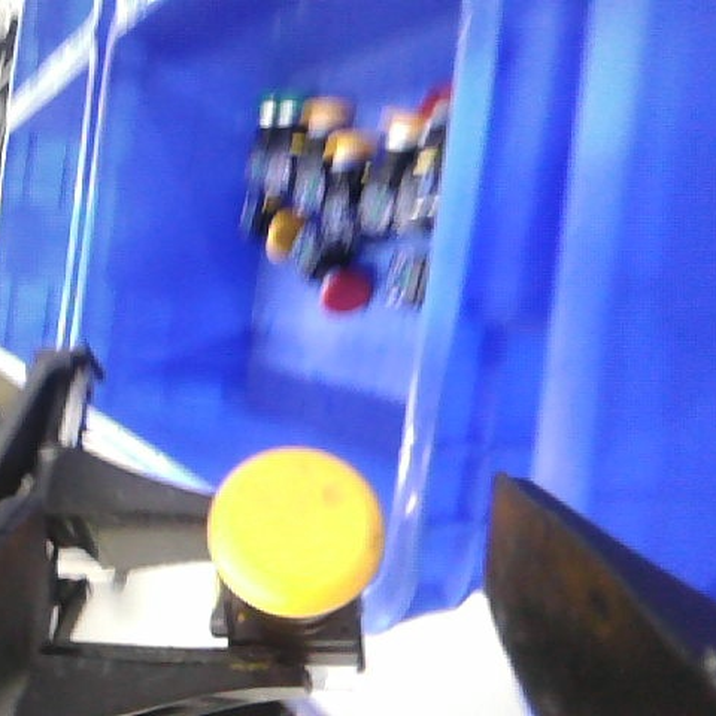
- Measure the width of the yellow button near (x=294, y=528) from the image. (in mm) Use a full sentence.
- In reality, the yellow button near (x=294, y=528) is 35 millimetres wide.
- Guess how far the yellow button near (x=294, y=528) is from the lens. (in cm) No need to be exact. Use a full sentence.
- Measured from the camera, the yellow button near (x=294, y=528) is 14 centimetres away.
